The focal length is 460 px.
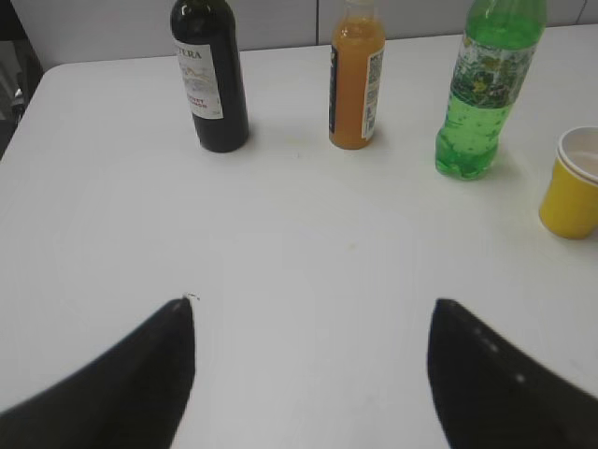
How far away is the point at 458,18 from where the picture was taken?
0.67 m

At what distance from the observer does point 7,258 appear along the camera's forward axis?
41.4 cm

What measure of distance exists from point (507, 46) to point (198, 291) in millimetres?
313

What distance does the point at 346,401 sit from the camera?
326 mm

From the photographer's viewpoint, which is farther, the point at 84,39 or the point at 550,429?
the point at 84,39

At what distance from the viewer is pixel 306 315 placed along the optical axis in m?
0.37

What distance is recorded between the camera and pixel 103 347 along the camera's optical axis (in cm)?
35.9

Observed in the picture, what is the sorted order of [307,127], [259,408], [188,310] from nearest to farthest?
[188,310] → [259,408] → [307,127]

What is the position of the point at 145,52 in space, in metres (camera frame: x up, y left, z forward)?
(0.221, 0.220, 0.647)

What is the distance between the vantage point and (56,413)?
6.9 cm

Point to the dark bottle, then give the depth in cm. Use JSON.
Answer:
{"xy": [210, 77], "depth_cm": 44.2}

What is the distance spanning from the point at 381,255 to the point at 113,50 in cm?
48.1

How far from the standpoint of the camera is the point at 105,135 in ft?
1.75

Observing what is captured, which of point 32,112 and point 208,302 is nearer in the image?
point 208,302

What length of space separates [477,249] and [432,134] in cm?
17.0

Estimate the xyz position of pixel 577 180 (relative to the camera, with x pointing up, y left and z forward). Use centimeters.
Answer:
(2.4, -21.9, 36.7)

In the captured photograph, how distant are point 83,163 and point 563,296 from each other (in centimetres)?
48.2

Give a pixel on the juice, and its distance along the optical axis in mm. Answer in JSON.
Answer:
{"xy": [355, 79], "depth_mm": 445}

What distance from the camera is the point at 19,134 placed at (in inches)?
20.96
